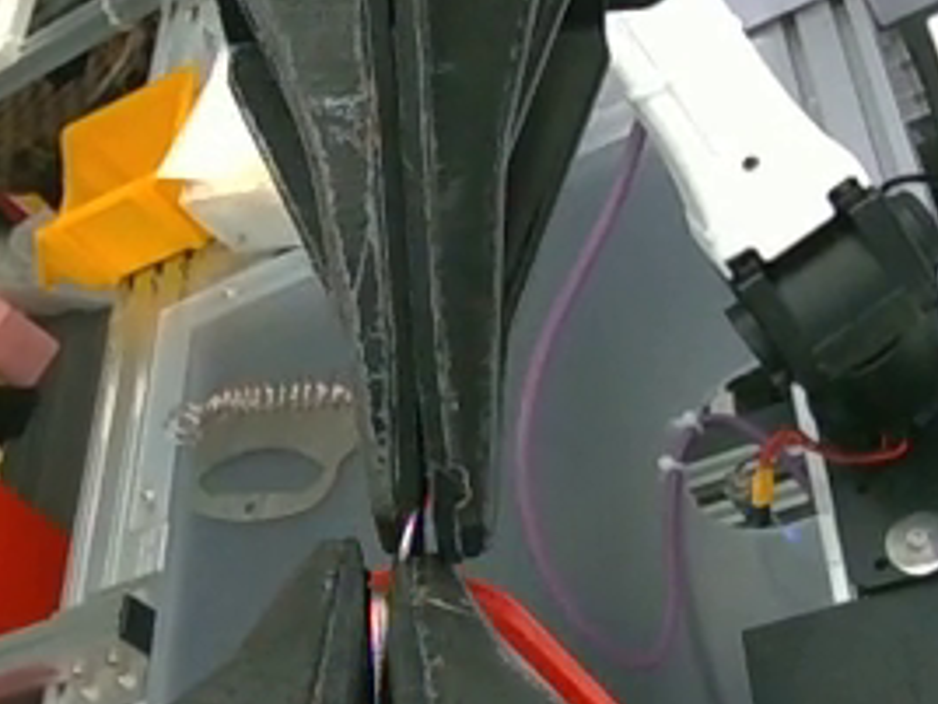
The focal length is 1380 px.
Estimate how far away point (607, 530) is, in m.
0.71
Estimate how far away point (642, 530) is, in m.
0.70
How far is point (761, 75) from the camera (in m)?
0.53
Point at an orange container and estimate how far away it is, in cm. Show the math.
Location: (117, 225)
Edges: (113, 104), (124, 278)
Size in pixels = √((124 − 113)² + (278 − 104)²) = 174 px
True size ≈ 13.9 cm
Distance = focal length × true size ÷ size in pixels = 1380 × 13.9 ÷ 174 = 110.2 cm
